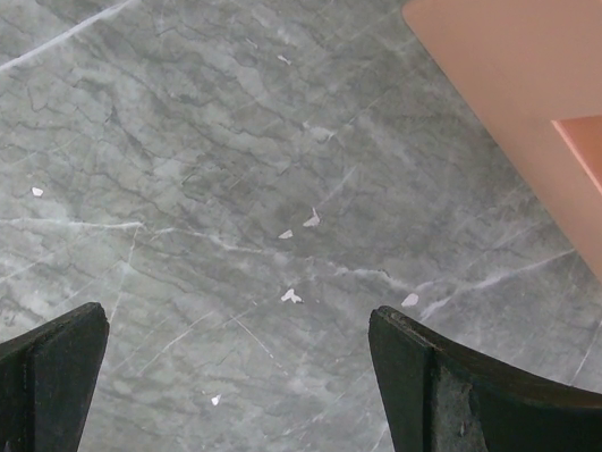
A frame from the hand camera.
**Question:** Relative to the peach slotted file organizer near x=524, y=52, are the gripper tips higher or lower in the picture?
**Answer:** Lower

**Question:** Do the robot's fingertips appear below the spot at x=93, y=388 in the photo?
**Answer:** No

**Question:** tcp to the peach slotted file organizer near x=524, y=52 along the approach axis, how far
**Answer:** 10.5 cm

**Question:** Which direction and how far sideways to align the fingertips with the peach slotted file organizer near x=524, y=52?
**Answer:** Right 11.7 cm

